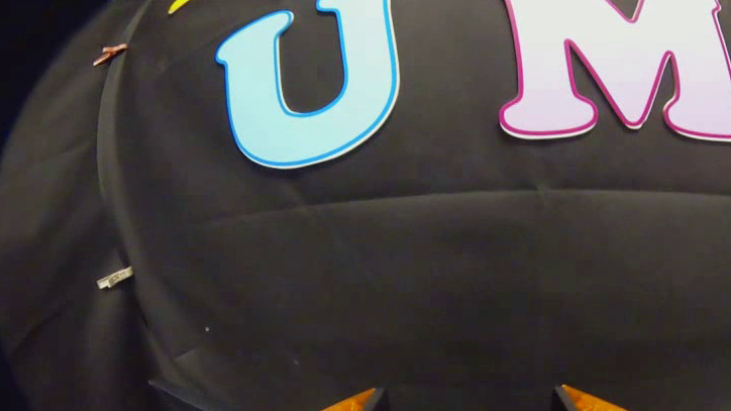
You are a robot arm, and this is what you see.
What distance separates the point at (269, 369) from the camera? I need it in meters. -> Looks like 0.62 m.
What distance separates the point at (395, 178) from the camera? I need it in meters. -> Looks like 0.41 m.
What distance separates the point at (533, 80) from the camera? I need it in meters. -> Looks like 0.32 m.
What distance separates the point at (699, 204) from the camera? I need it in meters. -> Looks like 0.25 m.
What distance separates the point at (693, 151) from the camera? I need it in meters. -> Looks like 0.25 m.
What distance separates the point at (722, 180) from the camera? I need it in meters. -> Looks like 0.23 m.
